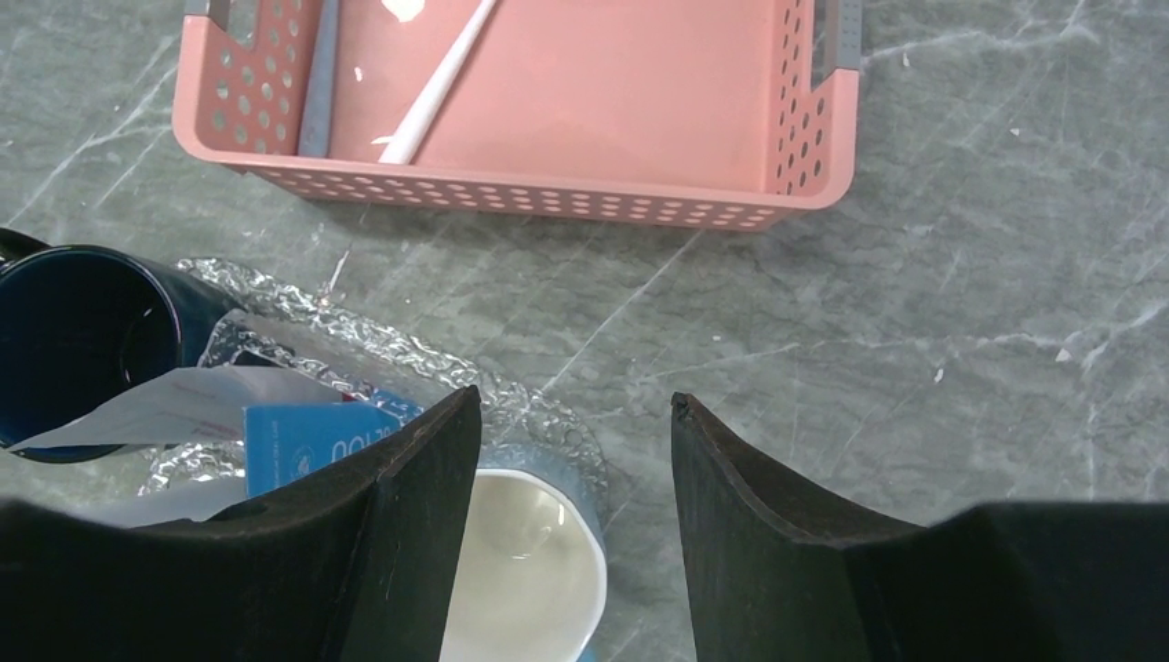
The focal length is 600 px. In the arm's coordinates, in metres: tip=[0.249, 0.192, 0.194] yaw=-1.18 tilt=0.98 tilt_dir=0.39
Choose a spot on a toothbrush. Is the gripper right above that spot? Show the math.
Toothbrush: at (415, 124)
Spot straight below the gripper: (589, 397)
Offset right in the image ≈ -0.097 m
Offset up in the image ≈ 0.151 m
Image right, in the arm's axes = (cos(yaw), sin(yaw)) = (cos(-1.18), sin(-1.18)) = (0.381, -0.925)
Image up, in the arm's axes = (-sin(yaw), cos(yaw)) = (0.925, 0.381)
Move = offset right · image right + offset up · image up = -0.097 · (0.381, -0.925) + 0.151 · (0.925, 0.381) = (0.103, 0.147) m
Target = tip + move = (0.249, 0.192) + (0.103, 0.147) = (0.352, 0.339) m
Distance to move = √(0.103² + 0.147²) = 0.179 m
Lined up (within 0.02 m)? 0.179 ≥ 0.02, so no
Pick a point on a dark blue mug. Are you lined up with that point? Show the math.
Dark blue mug: at (108, 316)
Spot straight below the gripper: (589, 397)
Offset right in the image ≈ -0.241 m
Offset up in the image ≈ 0.041 m
Image right, in the arm's axes = (cos(yaw), sin(yaw)) = (cos(-1.18), sin(-1.18)) = (0.381, -0.925)
Image up, in the arm's axes = (-sin(yaw), cos(yaw)) = (0.925, 0.381)
Move = offset right · image right + offset up · image up = -0.241 · (0.381, -0.925) + 0.041 · (0.925, 0.381) = (-0.054, 0.239) m
Target = tip + move = (0.249, 0.192) + (-0.054, 0.239) = (0.195, 0.431) m
Distance to move = √((-0.054)² + 0.239²) = 0.245 m
Lined up (within 0.02 m)? 0.245 ≥ 0.02, so no
